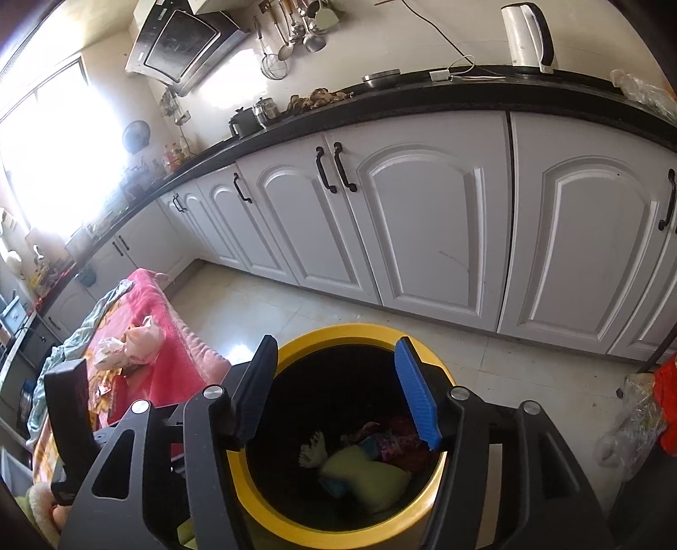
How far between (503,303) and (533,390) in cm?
30.0

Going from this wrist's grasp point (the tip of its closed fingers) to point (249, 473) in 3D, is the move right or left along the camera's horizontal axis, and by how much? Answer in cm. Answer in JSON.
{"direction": "left", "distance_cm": 10.2}

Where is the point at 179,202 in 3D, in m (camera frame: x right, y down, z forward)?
(-0.934, -0.452, 1.293)

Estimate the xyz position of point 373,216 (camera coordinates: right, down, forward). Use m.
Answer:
(0.092, -0.153, 0.627)

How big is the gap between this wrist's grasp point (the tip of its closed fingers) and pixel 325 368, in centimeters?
24.8

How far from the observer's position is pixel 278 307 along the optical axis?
124.0cm

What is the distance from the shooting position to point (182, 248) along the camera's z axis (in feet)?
5.72

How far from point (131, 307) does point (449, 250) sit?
0.82 m

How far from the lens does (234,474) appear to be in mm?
213

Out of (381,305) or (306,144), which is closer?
(306,144)

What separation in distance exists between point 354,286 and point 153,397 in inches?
28.66

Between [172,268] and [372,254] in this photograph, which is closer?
[372,254]

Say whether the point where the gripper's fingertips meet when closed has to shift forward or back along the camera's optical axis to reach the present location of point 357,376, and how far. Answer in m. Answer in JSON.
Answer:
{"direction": "forward", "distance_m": 0.242}

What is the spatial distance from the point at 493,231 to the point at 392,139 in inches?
10.96

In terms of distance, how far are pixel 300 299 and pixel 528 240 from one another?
1.00 meters

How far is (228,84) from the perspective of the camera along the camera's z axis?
1.16 m

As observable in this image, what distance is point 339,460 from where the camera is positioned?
13.62 inches

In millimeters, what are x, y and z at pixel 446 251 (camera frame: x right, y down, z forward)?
(258, -63, 571)

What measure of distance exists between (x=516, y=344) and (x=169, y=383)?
895 mm

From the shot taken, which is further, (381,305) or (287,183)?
(381,305)

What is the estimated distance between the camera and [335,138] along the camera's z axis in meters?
0.52

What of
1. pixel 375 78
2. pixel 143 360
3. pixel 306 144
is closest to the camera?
pixel 143 360

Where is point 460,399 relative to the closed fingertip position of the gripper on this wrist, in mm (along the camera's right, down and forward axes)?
(40, 4, -56)

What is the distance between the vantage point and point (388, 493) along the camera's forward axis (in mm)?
286

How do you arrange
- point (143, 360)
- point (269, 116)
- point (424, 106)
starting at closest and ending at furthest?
point (143, 360) → point (424, 106) → point (269, 116)

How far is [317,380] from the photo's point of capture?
365 mm

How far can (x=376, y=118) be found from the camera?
0.43 metres
